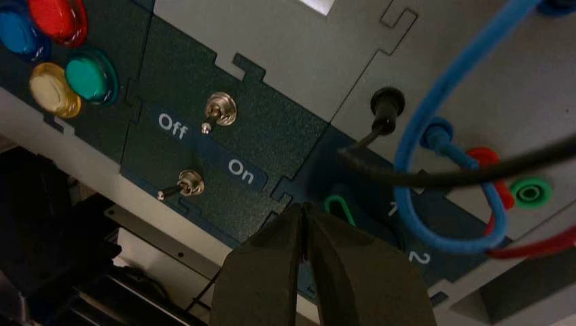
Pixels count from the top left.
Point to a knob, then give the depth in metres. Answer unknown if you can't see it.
[340, 207], 0.148 m
